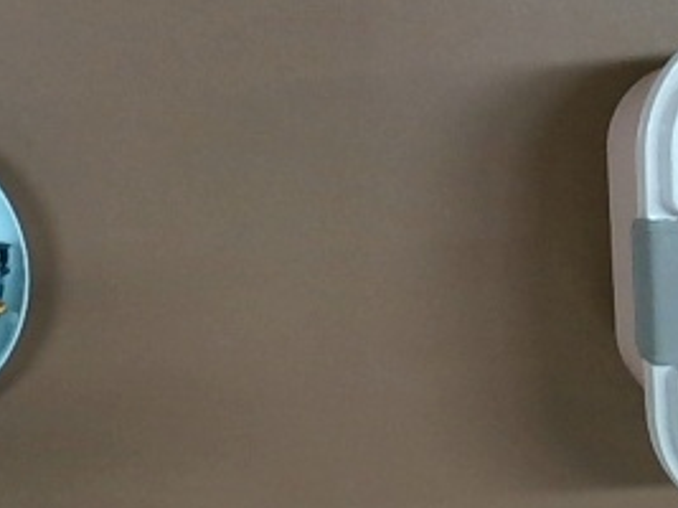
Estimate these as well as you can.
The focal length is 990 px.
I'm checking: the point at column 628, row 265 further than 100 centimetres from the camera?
no
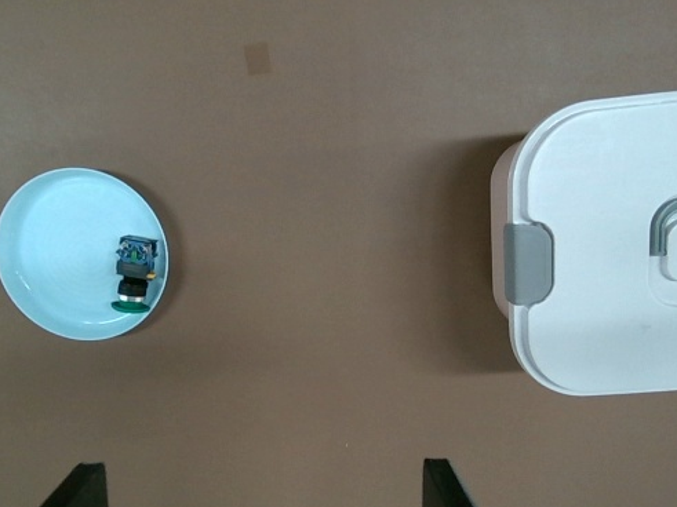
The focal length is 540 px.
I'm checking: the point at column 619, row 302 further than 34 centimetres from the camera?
yes
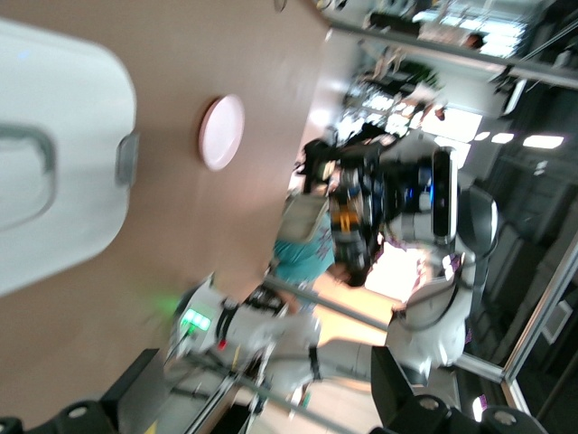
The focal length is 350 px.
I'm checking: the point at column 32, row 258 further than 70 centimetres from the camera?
no
